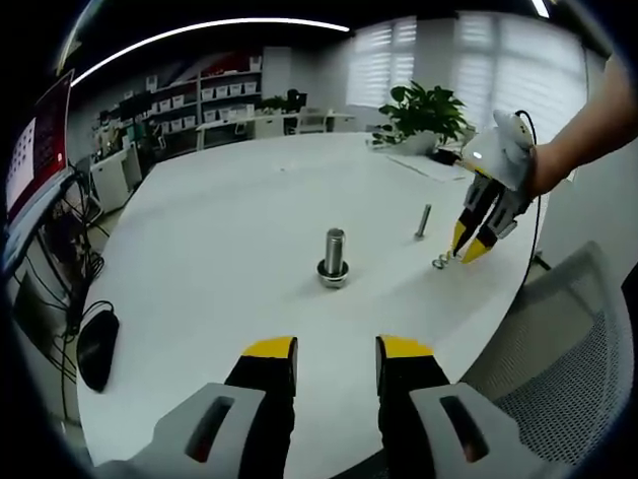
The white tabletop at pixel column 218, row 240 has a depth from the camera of 12.4 inches.
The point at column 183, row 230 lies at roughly 13.1 inches from the camera.
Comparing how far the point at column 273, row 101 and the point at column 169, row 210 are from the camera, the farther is the point at column 273, row 101.
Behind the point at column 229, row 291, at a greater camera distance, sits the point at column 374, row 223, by 4.8 inches.
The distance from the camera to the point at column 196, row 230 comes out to 13.2 inches.
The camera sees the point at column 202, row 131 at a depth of 97.9 inches.
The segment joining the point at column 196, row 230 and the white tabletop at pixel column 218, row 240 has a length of 2.5 inches.
